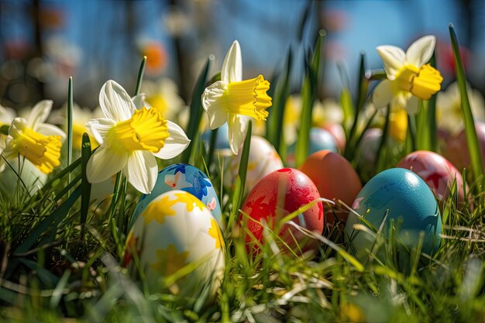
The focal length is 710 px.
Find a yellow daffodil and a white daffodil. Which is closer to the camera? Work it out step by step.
Yellow daffodil: at (235, 98), depth ≈ 37.5 cm
White daffodil: at (131, 139), depth ≈ 33.6 cm
Comparison: 33.6 < 37.5
Closer: white daffodil
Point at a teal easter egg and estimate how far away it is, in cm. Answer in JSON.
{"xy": [400, 211], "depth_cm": 35.8}
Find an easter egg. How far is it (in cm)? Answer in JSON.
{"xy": [177, 244], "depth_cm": 32.1}
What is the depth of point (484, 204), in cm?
39.7
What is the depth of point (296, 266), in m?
0.325
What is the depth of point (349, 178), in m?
0.416
